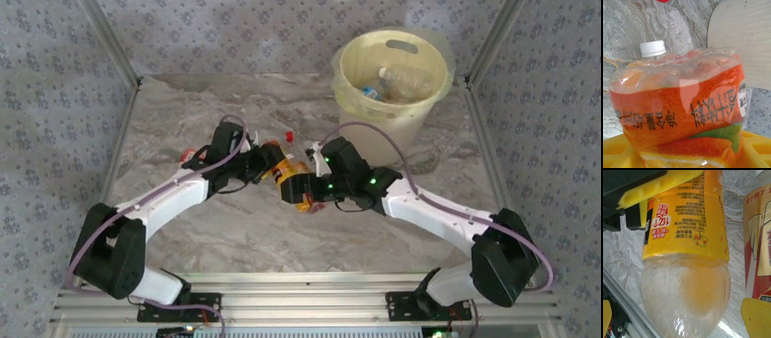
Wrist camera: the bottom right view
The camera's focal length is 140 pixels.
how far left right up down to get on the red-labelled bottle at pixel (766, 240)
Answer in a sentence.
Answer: Translate 93 millimetres to the right and 26 millimetres up.
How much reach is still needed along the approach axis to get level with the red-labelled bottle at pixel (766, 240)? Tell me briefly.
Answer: Approximately 61 millimetres.
